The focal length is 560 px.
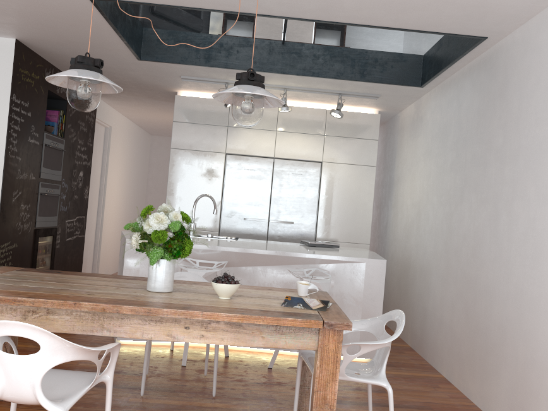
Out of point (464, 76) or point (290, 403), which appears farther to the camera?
point (464, 76)

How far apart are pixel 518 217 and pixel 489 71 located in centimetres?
123

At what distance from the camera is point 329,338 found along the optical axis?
243cm

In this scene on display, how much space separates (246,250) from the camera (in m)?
4.57

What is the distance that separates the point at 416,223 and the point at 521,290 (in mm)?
2332

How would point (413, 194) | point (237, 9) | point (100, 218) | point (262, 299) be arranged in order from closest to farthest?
point (262, 299) → point (237, 9) → point (413, 194) → point (100, 218)

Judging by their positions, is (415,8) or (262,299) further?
(415,8)

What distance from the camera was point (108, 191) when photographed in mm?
8318

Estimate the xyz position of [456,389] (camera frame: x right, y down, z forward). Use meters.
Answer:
(1.34, 1.35, 4.08)

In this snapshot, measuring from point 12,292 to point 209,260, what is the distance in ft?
7.34

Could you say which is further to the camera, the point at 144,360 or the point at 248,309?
the point at 144,360

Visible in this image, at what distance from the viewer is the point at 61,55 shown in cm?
538

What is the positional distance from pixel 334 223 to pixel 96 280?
3856 mm

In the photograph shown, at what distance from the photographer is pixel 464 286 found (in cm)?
413

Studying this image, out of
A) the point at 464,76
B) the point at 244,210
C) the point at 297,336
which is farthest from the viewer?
the point at 244,210

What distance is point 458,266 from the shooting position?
4.30 meters

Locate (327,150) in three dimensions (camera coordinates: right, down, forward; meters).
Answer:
(0.63, -0.64, 6.52)

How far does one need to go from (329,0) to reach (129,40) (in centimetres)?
209

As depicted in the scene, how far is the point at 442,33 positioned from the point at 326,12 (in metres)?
0.84

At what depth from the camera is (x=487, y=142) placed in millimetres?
3946

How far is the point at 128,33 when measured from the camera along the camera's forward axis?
4.74 metres

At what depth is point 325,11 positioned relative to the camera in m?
3.62

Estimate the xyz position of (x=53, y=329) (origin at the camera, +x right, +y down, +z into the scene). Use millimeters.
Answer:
(-943, 532, 2417)
